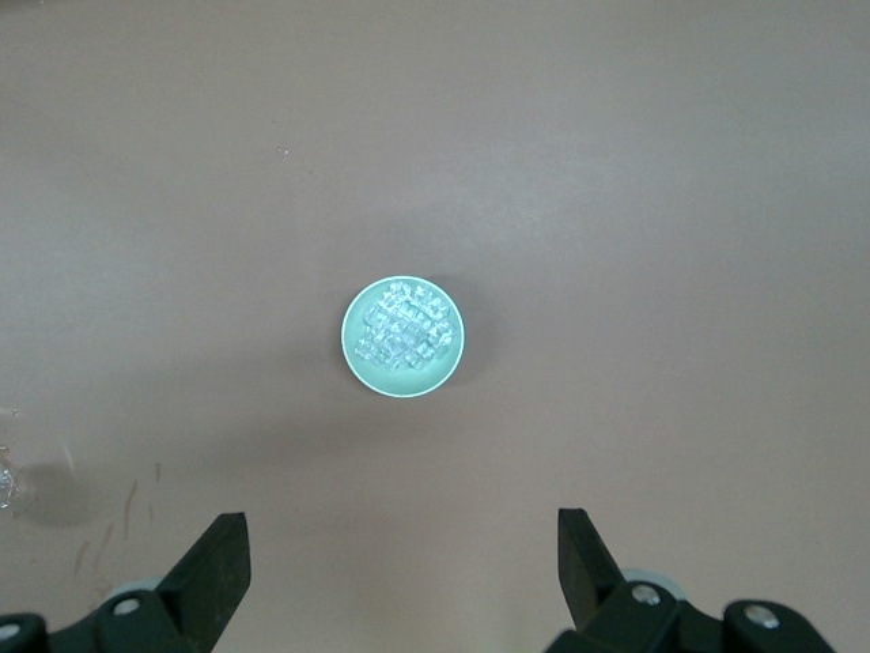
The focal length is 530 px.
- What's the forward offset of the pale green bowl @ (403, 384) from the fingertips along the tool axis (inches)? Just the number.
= 17.0
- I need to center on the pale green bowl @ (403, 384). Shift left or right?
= left
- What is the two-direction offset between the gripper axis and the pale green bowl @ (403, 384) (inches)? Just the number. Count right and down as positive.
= -1.0, 2.1
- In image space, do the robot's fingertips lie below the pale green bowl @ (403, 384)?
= yes
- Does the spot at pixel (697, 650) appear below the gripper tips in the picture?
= yes
